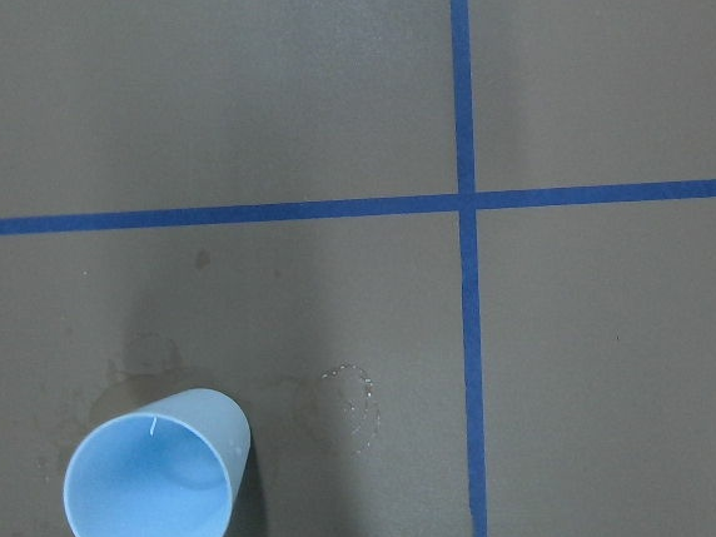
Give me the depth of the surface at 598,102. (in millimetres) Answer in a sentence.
The estimated depth of the surface at 598,102 from the camera is 324 mm.

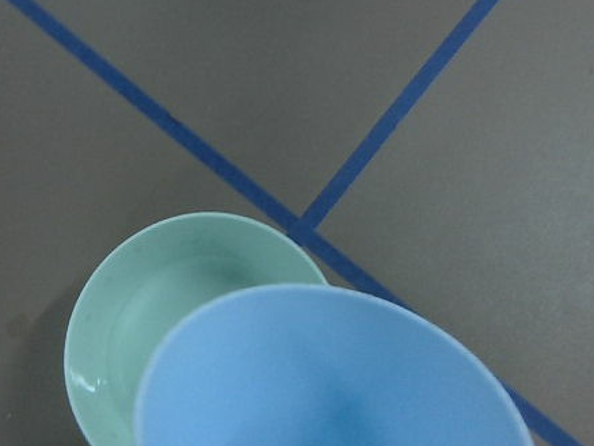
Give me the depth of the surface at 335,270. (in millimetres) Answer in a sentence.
The estimated depth of the surface at 335,270 from the camera is 329 mm.

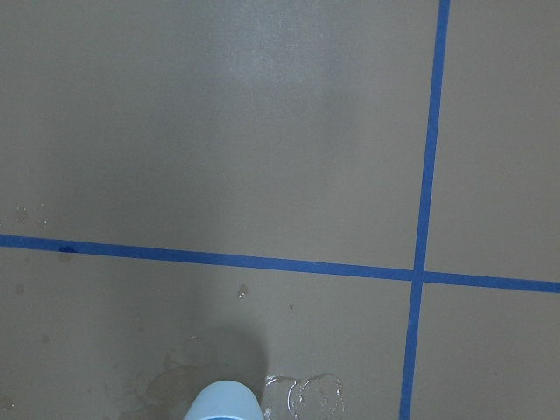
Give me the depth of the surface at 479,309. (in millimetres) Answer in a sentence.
The estimated depth of the surface at 479,309 from the camera is 367 mm.

